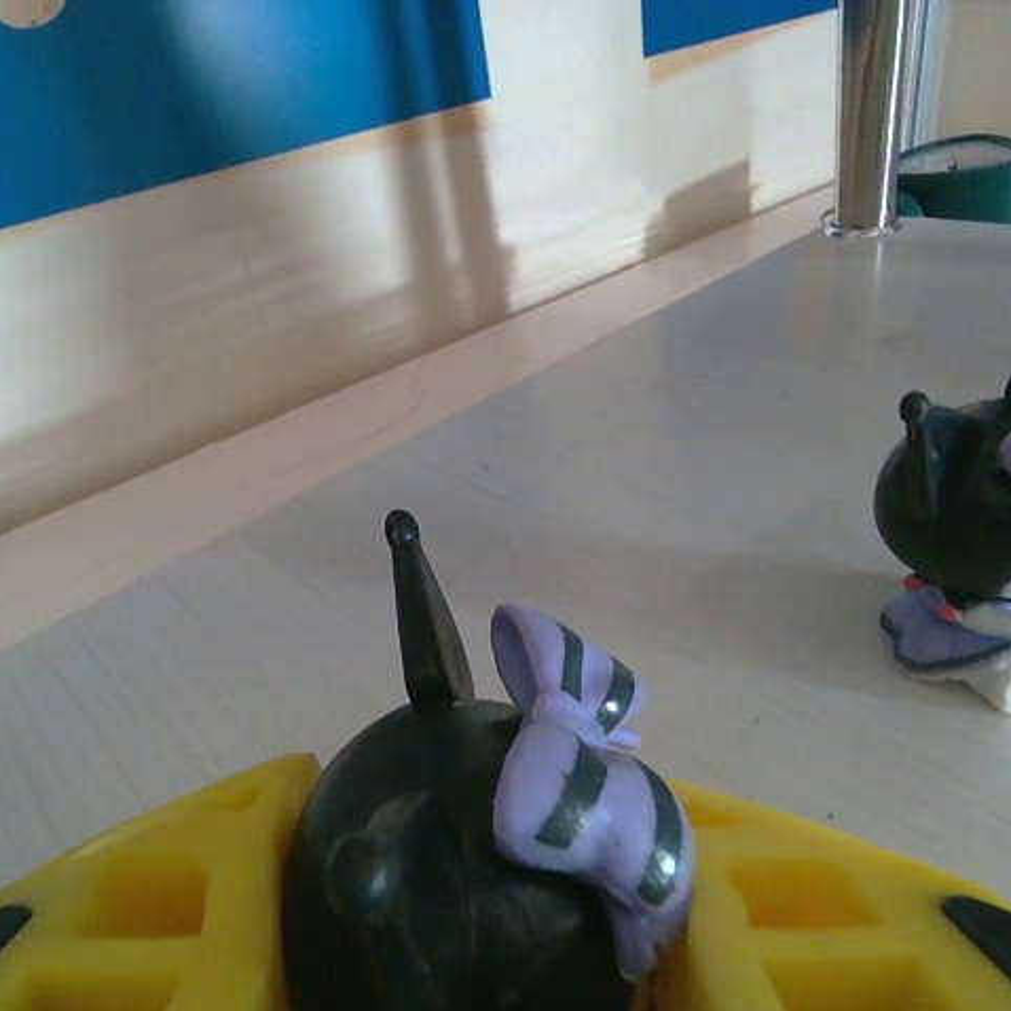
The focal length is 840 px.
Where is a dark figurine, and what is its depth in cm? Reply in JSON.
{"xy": [493, 861], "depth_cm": 6.0}
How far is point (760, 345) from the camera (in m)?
0.278
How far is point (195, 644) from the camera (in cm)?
19.0
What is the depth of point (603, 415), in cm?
25.4
